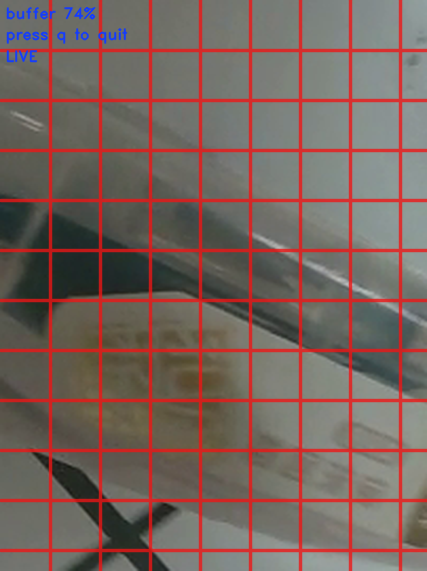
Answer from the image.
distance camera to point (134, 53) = 11.5 centimetres.
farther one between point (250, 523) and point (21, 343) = Point (250, 523).
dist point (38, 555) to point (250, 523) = 3.5 centimetres.
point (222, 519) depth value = 14.2 centimetres.
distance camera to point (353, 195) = 13.1 centimetres.
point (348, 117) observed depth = 12.6 centimetres.
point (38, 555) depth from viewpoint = 13.7 centimetres.
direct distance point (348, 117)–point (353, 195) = 1.2 centimetres.
